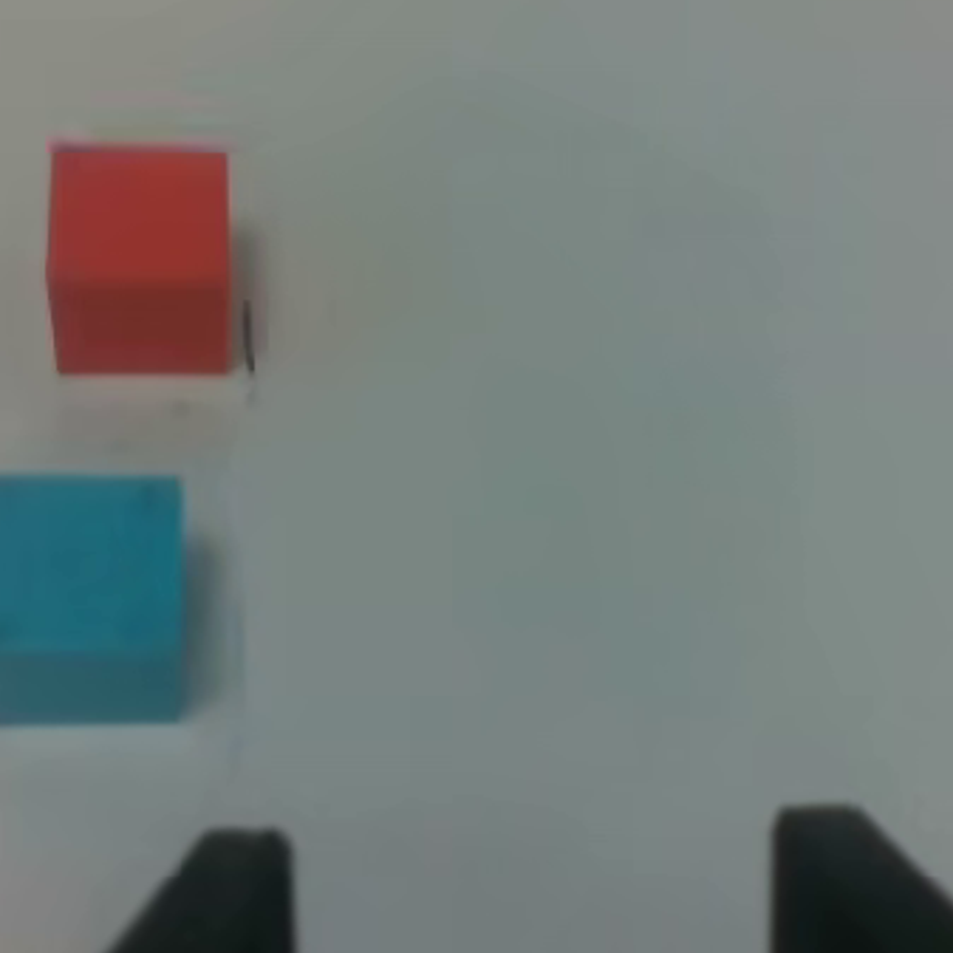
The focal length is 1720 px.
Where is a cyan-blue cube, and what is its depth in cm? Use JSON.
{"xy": [77, 555], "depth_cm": 34.4}
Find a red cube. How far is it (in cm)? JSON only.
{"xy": [142, 216], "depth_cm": 39.1}
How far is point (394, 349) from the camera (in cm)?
43.0
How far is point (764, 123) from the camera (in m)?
0.491
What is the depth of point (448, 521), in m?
0.404
